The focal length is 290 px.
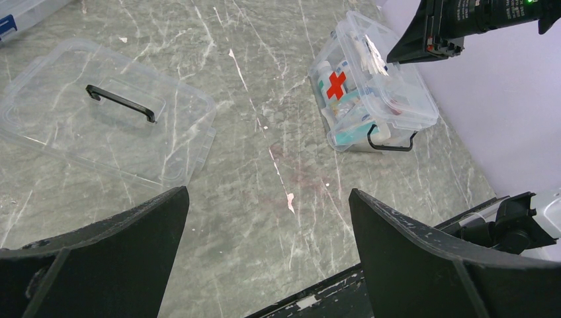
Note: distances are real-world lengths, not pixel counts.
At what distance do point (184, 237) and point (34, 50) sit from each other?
1.036 ft

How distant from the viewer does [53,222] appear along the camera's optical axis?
0.297 m

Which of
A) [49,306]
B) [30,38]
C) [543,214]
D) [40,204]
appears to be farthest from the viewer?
[543,214]

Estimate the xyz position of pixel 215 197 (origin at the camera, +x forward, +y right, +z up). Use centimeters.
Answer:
(38.9, -8.8, -5.0)

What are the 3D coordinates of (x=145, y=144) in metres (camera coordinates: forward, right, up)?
(0.379, -0.179, 0.022)

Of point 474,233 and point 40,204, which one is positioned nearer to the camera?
point 40,204

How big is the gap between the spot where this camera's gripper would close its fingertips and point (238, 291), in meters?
0.248

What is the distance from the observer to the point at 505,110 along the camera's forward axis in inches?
28.32

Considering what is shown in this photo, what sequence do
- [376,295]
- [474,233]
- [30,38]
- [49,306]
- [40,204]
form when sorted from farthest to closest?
[474,233]
[30,38]
[40,204]
[376,295]
[49,306]

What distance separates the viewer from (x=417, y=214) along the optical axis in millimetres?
556

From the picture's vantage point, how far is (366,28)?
1.674 feet

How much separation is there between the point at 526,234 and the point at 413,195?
0.182m

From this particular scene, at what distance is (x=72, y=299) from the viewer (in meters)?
0.068

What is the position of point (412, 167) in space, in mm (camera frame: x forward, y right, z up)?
(618, 288, -15)

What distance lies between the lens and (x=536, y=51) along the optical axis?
0.654 metres

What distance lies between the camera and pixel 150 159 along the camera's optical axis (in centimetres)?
37.3

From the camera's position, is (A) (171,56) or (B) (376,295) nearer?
(B) (376,295)

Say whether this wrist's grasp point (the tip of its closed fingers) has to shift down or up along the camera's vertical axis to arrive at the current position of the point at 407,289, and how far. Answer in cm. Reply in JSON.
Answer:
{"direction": "down", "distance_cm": 2.1}

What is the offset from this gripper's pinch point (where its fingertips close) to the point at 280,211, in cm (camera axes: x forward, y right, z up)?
(27.5, 0.7, -5.7)

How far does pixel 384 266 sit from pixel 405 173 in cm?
54.5

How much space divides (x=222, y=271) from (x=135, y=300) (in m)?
0.269

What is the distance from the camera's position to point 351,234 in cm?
46.2

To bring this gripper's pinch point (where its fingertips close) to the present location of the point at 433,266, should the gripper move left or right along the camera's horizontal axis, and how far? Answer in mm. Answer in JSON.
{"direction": "right", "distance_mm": 44}

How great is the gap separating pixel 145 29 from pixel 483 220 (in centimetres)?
76.6

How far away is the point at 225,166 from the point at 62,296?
0.356m

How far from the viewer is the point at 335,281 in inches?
16.15
